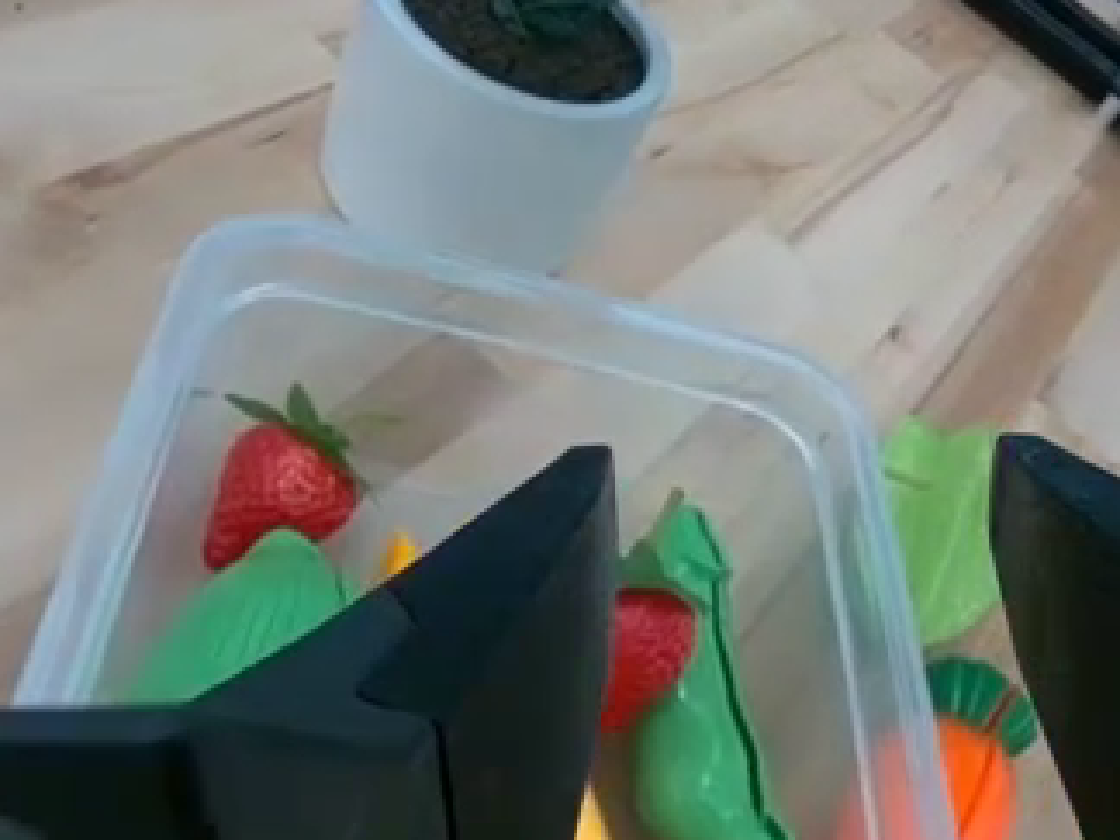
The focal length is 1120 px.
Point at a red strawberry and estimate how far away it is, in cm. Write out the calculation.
Location: (658, 627)
Edge pixels: (645, 711), (659, 590)
Apparent span = √((659 − 645)² + (711 − 590)²) = 122 px
Actual span ≈ 2.7 cm
Distance = focal length × actual span / apparent span = 1120 × 2.7 / 122 = 24.8 cm
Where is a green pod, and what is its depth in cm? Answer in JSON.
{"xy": [703, 796], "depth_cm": 24.5}
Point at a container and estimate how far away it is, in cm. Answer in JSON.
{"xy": [482, 368], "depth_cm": 27.6}
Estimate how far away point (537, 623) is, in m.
0.074
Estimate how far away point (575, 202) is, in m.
0.347
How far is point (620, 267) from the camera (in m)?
0.393
